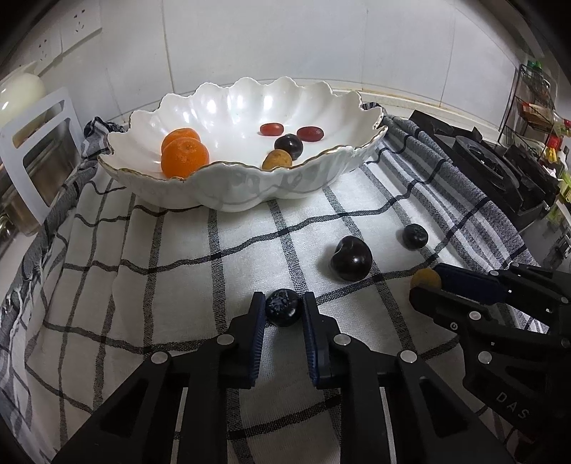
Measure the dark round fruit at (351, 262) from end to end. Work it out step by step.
Physical span ≈ 2.7 cm
Edges: (343, 279), (362, 240)
Span in the image = √((362 − 343)² + (279 − 240)²) = 43 px
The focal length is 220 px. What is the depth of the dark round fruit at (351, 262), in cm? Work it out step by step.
Depth = focal length × physical span / span in the image = 220 × 2.7 / 43 = 13.8 cm
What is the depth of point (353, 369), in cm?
6.2
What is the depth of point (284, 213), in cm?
17.6
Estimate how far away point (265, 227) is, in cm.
16.7
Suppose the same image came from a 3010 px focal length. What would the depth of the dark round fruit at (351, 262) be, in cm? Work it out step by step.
Depth = focal length × physical span / span in the image = 3010 × 2.7 / 43 = 189.0 cm
